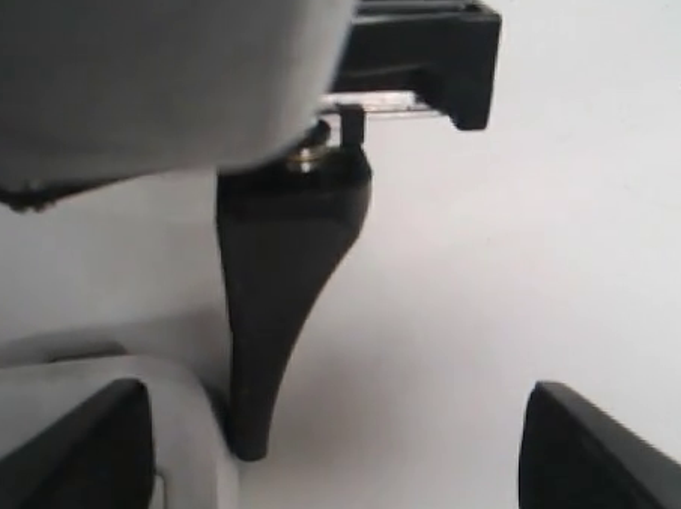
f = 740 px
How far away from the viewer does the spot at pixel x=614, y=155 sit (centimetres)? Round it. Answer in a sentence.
From where the picture was taken, the spot at pixel x=614, y=155 is about 19 cm away.
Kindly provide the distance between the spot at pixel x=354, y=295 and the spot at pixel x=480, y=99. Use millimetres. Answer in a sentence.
The segment joining the spot at pixel x=354, y=295 and the spot at pixel x=480, y=99 has a length of 67 mm.
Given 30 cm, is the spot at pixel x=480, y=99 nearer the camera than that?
Yes.
